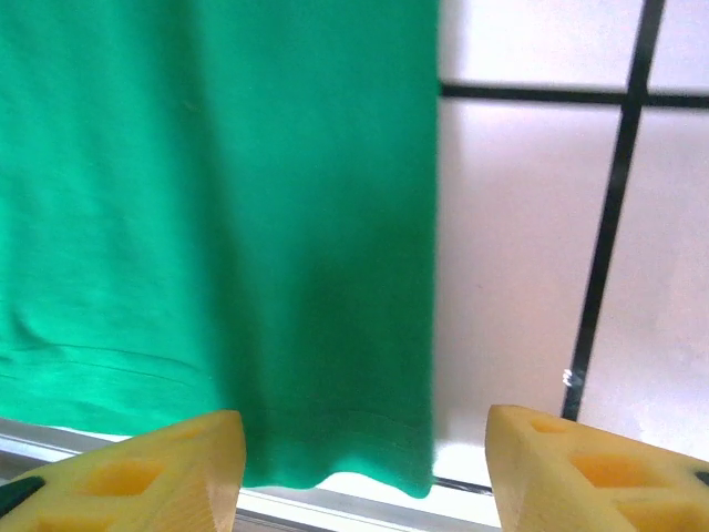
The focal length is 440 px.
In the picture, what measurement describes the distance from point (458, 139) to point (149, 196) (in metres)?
0.077

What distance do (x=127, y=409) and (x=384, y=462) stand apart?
7.7 centimetres

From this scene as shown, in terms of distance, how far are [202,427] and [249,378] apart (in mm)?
37

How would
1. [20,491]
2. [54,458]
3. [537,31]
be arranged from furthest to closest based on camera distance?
[54,458] → [537,31] → [20,491]

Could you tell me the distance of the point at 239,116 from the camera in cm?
10.0

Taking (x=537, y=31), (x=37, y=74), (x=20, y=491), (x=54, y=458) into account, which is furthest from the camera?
(x=54, y=458)

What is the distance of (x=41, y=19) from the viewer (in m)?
0.106

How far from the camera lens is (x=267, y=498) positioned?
5.15 inches

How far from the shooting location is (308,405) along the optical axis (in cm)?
11.7

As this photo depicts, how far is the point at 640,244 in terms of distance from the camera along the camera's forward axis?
94 mm

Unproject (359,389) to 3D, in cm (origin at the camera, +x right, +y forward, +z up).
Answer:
(0.1, 11.4, -3.1)

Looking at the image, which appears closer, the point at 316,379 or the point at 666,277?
the point at 666,277

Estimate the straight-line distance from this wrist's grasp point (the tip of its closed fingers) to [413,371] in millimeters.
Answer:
23

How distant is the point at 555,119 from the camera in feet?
0.303

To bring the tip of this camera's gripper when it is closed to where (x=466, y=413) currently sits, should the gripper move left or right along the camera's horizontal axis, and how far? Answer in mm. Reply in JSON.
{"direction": "right", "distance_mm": 27}

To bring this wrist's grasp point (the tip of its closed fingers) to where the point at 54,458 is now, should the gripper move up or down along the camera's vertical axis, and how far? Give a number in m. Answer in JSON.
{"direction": "down", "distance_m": 0.029}

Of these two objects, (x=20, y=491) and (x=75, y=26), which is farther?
(x=75, y=26)

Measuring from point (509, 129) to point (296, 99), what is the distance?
4.7 centimetres

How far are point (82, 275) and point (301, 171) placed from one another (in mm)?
72

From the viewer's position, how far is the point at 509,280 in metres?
0.102

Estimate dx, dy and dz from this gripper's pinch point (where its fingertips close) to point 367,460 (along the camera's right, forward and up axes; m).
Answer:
(0.002, 0.026, -0.017)

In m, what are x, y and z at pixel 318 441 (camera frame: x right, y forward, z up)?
(-0.010, 0.120, -0.047)

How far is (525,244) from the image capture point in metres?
0.099

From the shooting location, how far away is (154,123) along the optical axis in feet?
0.344

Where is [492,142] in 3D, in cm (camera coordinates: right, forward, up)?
(3.1, 9.6, 2.8)
